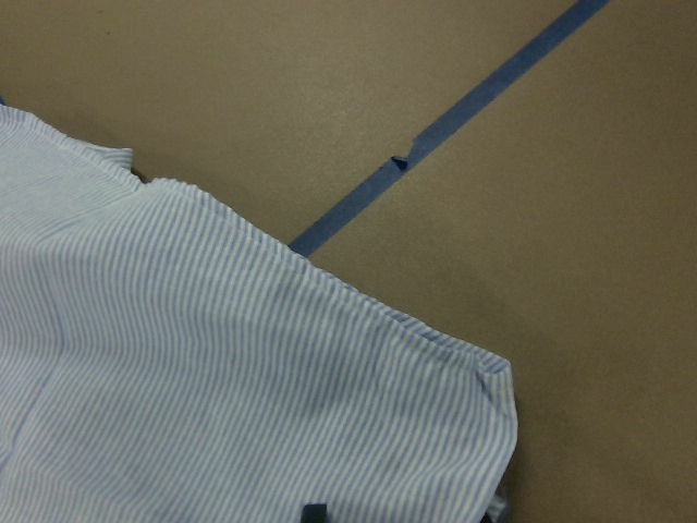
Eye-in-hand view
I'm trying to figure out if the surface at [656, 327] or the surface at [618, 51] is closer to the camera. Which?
the surface at [656, 327]

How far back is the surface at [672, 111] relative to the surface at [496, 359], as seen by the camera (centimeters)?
2.8 cm

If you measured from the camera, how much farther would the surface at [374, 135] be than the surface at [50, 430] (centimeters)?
3.5 cm

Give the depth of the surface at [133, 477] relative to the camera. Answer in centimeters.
17.1 cm

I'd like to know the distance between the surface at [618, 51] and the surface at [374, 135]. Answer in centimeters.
10.3 cm

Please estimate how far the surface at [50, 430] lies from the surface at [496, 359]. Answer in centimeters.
15.7 cm

